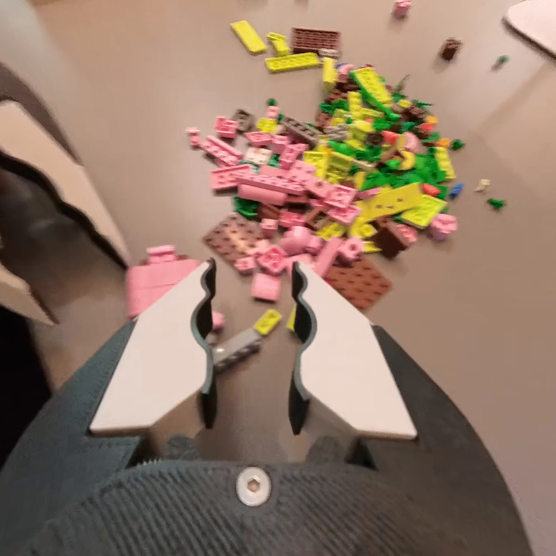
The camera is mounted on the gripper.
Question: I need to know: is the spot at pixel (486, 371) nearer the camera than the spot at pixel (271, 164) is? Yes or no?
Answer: Yes.

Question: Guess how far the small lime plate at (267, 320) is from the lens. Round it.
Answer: 18cm.

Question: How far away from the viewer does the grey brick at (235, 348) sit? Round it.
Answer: 16cm.

